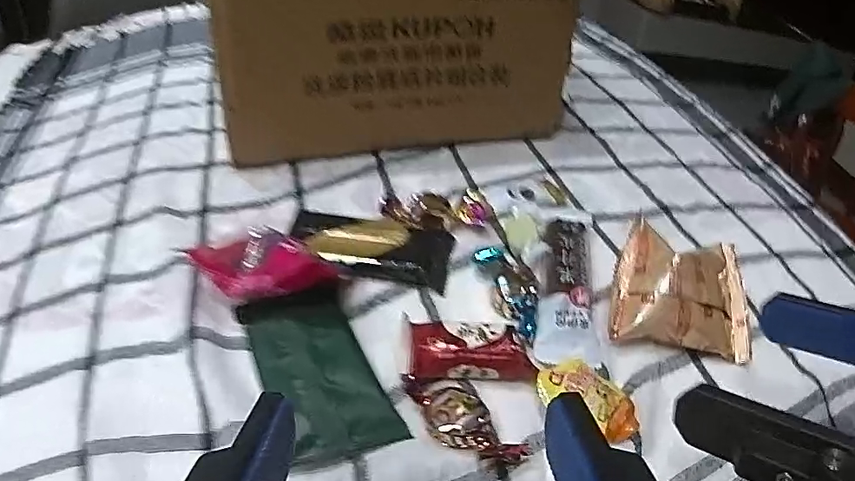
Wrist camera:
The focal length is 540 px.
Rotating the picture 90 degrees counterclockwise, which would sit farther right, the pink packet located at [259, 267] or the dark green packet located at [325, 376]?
The dark green packet
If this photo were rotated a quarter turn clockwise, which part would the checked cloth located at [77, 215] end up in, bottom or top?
Top
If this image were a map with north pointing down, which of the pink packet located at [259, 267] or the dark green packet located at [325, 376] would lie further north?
The dark green packet
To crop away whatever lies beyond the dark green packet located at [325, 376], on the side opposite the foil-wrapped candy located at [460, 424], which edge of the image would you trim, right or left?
Left
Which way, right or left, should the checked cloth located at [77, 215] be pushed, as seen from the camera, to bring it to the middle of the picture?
Right
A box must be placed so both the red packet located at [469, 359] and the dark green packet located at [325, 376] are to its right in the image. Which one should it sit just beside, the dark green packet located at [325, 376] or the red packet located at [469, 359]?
The dark green packet
